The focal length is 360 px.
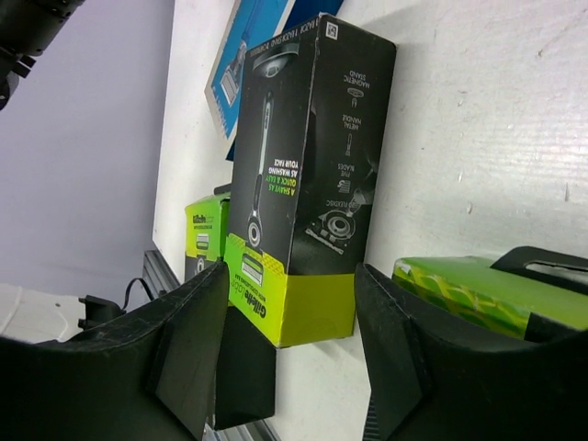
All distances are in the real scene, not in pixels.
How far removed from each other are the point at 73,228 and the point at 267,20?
2.147 ft

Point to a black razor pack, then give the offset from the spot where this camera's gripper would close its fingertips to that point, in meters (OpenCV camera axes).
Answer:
(303,175), offset (0.009, -0.042, 0.040)

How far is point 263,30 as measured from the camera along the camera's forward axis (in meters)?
0.285

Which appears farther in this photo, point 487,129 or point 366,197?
point 366,197

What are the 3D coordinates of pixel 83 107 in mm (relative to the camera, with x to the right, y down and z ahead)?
(-406, -218, 697)

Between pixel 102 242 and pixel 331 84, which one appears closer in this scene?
pixel 331 84

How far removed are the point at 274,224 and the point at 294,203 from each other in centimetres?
2.4

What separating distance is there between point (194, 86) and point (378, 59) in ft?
1.388

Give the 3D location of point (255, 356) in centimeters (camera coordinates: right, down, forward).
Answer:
(-3.0, 11.2, 29.6)

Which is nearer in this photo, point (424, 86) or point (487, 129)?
point (487, 129)

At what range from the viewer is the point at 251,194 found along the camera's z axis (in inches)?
9.45

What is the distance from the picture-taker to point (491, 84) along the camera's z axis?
0.159 m

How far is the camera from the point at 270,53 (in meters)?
0.223

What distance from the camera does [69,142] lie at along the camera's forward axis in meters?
0.699

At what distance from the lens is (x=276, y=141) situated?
21.3 cm

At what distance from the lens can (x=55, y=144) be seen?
68.8cm

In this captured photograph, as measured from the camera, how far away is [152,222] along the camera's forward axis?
2.693 ft

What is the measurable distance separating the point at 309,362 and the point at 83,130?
67.3cm
